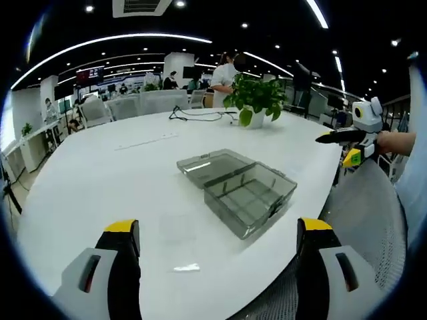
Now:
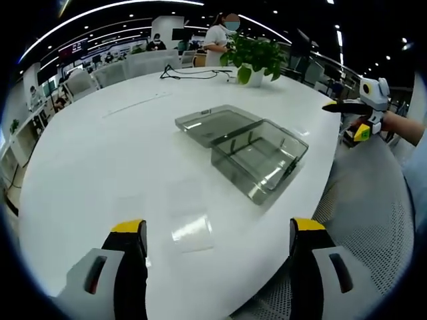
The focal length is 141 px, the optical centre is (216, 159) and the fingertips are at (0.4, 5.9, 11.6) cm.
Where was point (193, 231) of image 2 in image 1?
[182, 258]
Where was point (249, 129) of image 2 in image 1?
[242, 171]
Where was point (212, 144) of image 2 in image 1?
[205, 186]
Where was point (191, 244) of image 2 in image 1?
[180, 269]
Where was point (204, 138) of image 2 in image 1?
[200, 180]
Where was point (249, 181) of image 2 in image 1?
[234, 220]
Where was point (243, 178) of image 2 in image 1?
[229, 217]
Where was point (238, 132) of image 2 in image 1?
[230, 175]
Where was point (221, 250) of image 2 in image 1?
[204, 276]
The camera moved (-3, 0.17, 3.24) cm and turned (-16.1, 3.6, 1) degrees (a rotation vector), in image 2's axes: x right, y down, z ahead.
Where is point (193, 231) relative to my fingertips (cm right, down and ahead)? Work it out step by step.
In image 1: (182, 258)
Lens distortion: too large to triangulate
Depth ≈ 15.7 cm
Right of the camera ≈ -2.9 cm
Down from the camera ≈ 8.9 cm
From the fingertips = (right, down, depth) − fingertips = (-2.9, 8.9, 15.7) − (0.4, 5.9, 11.6) = (-3.3, 3.0, 4.1) cm
Between the fingers? no
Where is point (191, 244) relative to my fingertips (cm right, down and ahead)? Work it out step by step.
In image 1: (180, 269)
Lens distortion: too large to triangulate
Depth ≈ 14.4 cm
Right of the camera ≈ -3.1 cm
Down from the camera ≈ 10.1 cm
From the fingertips = (right, down, depth) − fingertips = (-3.1, 10.1, 14.4) − (0.4, 5.9, 11.6) = (-3.5, 4.2, 2.8) cm
Between the fingers? no
